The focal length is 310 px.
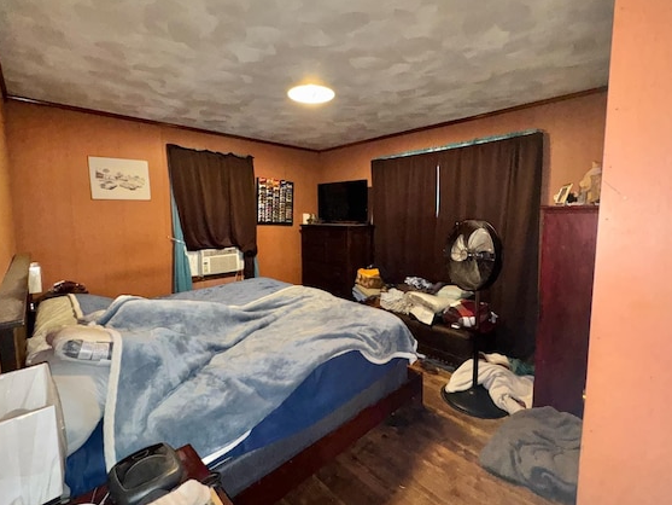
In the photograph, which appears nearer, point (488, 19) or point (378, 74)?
point (488, 19)

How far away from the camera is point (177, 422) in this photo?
118 centimetres

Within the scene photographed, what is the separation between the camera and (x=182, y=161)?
333 cm

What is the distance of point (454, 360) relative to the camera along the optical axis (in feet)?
9.39

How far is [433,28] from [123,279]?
10.9 ft

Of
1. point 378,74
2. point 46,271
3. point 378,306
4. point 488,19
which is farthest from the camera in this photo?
point 378,306

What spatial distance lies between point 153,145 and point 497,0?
3.13m

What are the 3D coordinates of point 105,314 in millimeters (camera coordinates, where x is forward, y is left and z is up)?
(1591, 1207, -322)

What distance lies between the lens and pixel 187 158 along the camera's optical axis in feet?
11.0

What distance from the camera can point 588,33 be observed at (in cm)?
167

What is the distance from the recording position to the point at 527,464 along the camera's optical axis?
5.73ft

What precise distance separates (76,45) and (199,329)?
67.5 inches

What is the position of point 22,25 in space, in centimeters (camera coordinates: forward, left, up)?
(144, 155, 112)

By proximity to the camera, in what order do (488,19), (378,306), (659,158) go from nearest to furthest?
1. (659,158)
2. (488,19)
3. (378,306)

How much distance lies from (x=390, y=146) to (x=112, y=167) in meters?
3.02

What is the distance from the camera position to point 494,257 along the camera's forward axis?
2.16m

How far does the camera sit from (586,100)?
8.44 ft

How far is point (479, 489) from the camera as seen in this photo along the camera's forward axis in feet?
5.49

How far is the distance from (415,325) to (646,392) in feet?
7.29

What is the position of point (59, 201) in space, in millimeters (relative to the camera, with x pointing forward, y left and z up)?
(2630, 2432, 454)

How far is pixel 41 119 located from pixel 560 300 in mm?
4154

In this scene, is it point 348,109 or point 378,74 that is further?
point 348,109

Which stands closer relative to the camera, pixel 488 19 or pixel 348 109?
pixel 488 19
